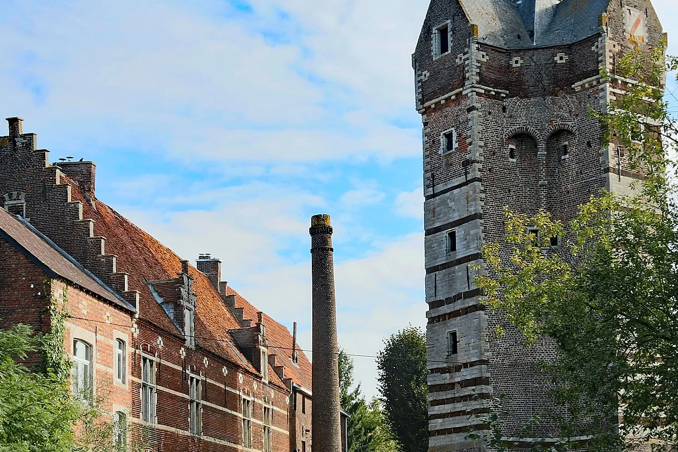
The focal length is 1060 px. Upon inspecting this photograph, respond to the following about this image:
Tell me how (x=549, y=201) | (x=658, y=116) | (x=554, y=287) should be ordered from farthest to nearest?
1. (x=549, y=201)
2. (x=554, y=287)
3. (x=658, y=116)

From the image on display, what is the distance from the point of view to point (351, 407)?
57166 millimetres

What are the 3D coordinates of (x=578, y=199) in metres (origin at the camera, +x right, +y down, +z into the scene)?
(7.23, -0.80, 31.80)

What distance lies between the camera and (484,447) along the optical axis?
30463 millimetres

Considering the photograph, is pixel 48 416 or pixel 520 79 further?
pixel 520 79

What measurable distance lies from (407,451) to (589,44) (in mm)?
25310

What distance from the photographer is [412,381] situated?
172ft

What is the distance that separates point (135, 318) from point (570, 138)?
46.6ft

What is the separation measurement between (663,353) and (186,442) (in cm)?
1648

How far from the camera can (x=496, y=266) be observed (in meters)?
30.2

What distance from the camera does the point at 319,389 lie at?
132 feet

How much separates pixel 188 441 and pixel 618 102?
16.0 m

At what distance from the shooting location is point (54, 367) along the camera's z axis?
875 inches

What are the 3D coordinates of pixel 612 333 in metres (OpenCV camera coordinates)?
(5.00, 1.96, 19.21)

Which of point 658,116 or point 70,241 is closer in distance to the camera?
point 658,116

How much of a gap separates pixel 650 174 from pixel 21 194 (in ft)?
54.5

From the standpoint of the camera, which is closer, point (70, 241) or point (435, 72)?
point (70, 241)

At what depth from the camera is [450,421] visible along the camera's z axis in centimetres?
3192

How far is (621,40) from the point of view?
1283 inches

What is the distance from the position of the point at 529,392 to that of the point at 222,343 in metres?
10.8

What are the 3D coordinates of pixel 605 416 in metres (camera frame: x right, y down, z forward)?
(5.04, 3.61, 19.85)

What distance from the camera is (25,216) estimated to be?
1128 inches

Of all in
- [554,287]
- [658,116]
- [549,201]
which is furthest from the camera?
[549,201]
